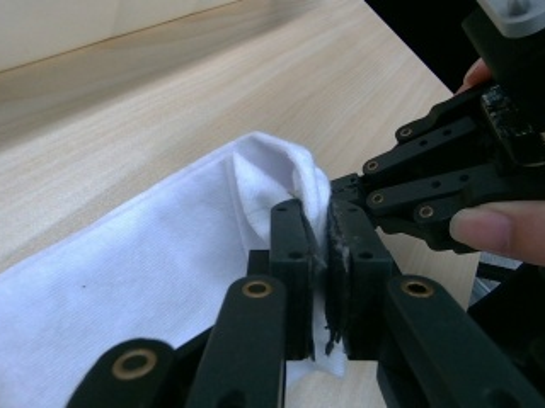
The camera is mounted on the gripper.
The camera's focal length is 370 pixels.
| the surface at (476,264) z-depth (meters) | 0.266 |
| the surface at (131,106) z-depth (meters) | 0.180 |
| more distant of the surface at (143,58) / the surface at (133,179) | surface at (143,58) |
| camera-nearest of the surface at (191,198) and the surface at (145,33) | surface at (191,198) |
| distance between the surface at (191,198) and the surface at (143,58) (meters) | 0.085 |
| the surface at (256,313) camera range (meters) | 0.064 |
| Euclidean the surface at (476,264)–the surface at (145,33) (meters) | 0.267 |
